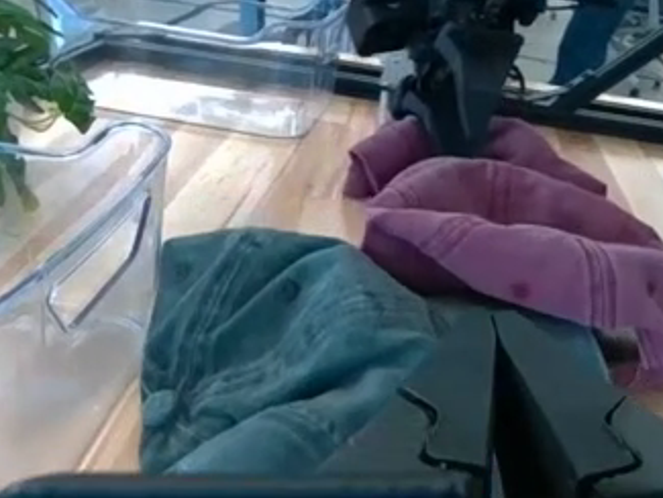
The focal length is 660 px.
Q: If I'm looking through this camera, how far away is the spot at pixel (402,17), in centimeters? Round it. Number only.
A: 48
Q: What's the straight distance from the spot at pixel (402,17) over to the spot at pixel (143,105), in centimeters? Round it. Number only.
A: 31
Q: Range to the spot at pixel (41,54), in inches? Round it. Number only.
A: 19
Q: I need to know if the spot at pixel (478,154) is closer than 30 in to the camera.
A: Yep.
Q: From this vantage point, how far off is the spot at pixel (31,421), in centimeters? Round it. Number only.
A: 32
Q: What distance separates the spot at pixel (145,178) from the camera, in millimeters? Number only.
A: 297
